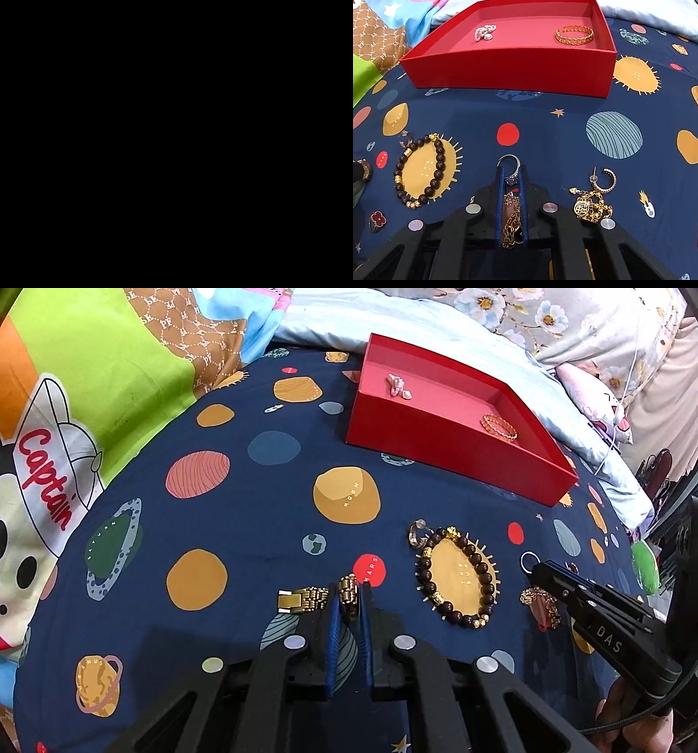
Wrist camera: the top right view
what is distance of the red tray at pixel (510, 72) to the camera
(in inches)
around 6.4 inches

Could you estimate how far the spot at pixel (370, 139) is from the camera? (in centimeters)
around 17.6 centimeters

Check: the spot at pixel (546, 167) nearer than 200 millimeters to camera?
yes

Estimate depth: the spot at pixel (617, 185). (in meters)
around 0.118 meters

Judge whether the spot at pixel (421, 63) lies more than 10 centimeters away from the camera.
yes

